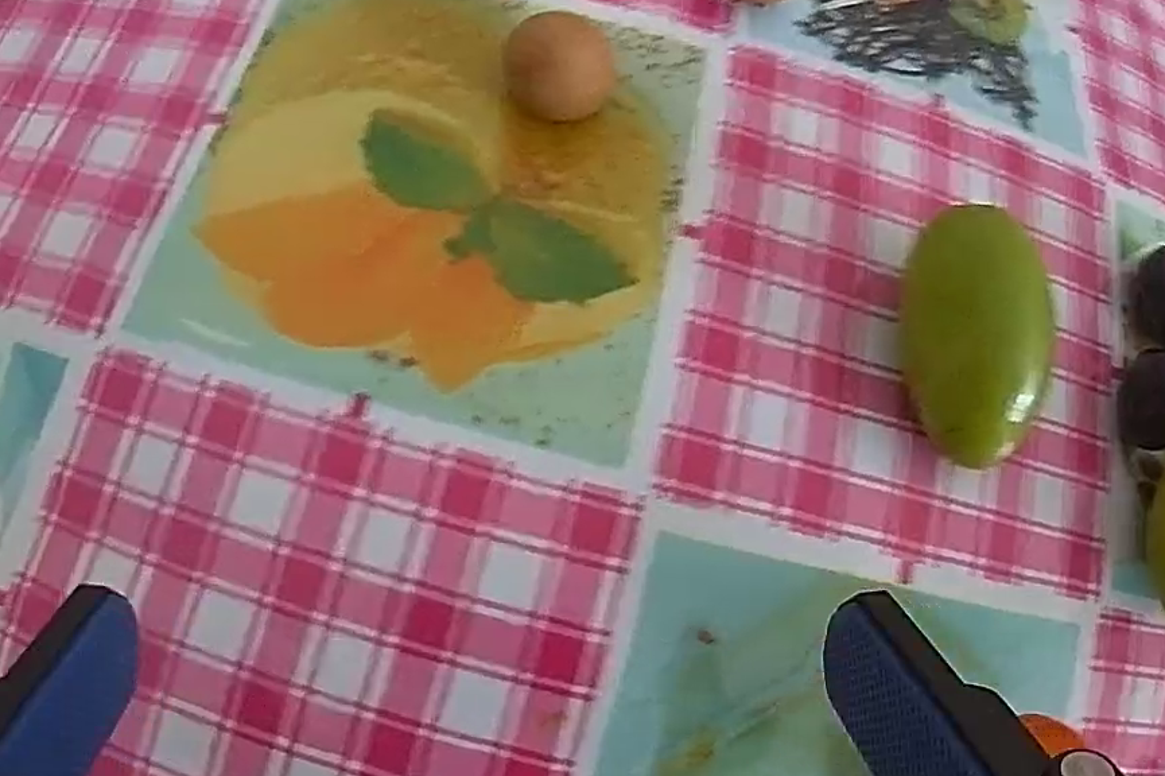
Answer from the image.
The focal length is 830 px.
<question>Can you estimate how wide the small round brown fruit at [562, 72] actually is in centimetres?</question>
<answer>2.5</answer>
<question>Find the distance between the checked table cover and the camera. Report lengths in centimetres.</question>
<answer>18.3</answer>
<question>Compare the depth of the green fruit at [973, 279] and the small round brown fruit at [562, 72]; which is closer to the camera?</question>
<answer>green fruit</answer>
